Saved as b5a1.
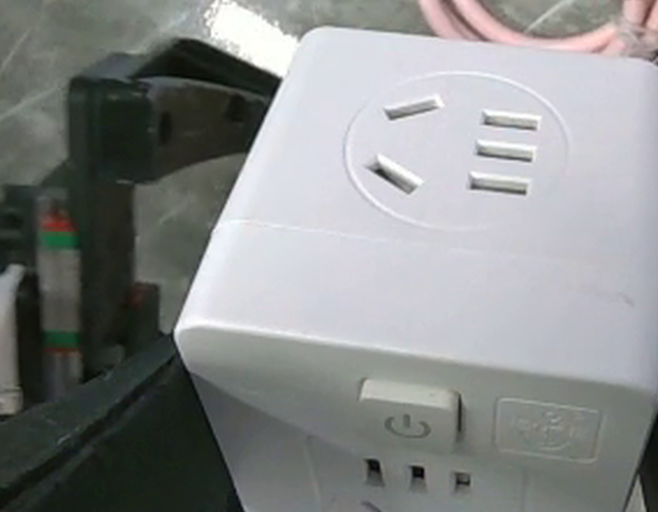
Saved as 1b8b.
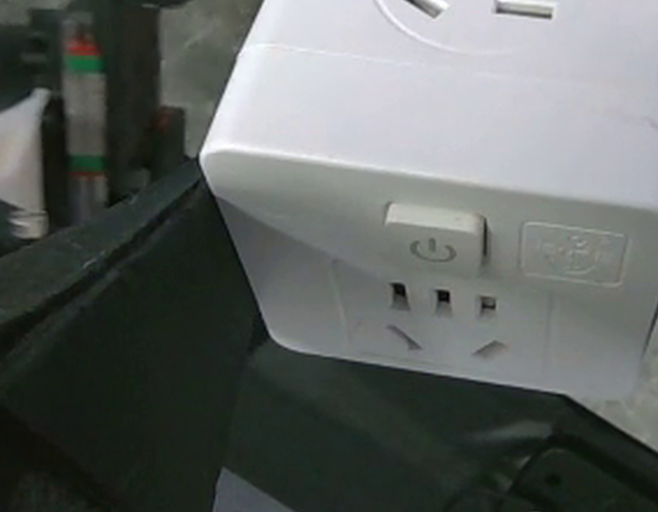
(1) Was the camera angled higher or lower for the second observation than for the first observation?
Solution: lower
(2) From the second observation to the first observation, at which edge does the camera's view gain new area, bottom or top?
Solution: top
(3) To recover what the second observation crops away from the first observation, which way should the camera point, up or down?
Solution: up
